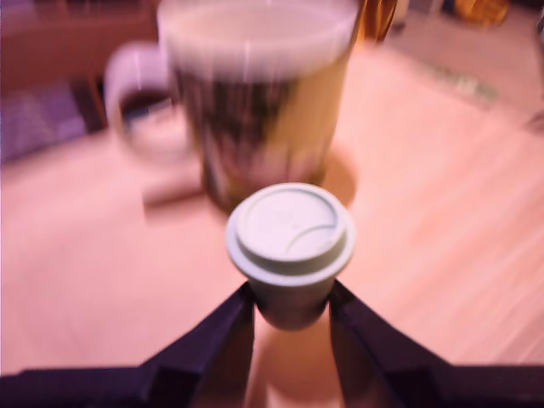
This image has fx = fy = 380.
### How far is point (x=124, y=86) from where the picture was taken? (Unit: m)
Approx. 0.160 m

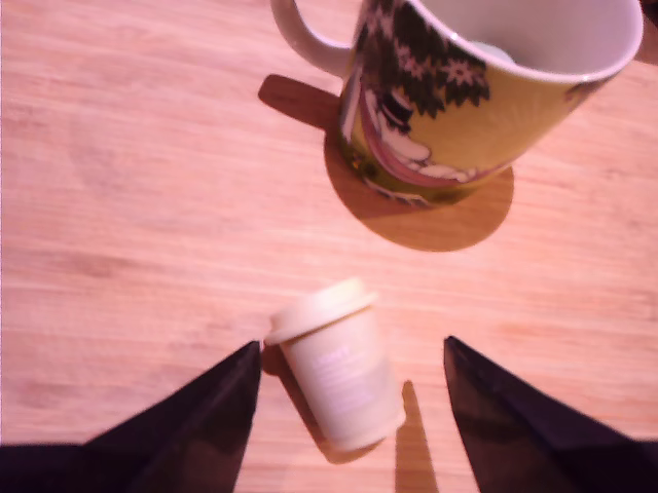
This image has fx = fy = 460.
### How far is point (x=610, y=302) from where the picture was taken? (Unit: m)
Approx. 0.192 m

